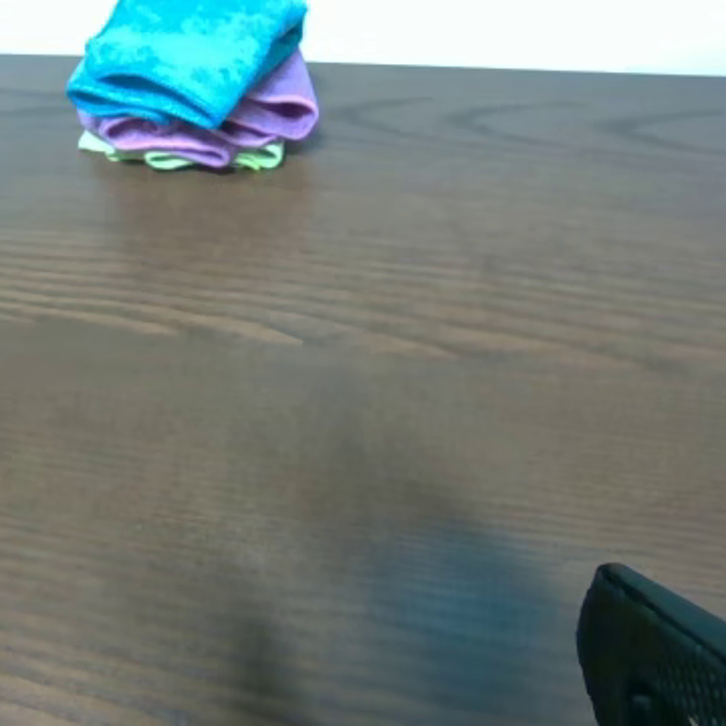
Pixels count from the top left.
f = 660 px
Relative to the jaws, the side-to-side position of the cloth at column 182, row 53 is 5.5 cm to the left.
The cloth at column 182, row 53 lies ahead of the gripper tips, along the gripper axis, by 36.0 cm.
From the wrist cam's viewpoint, getting the tool on the cloth at column 182, row 53 means going up.
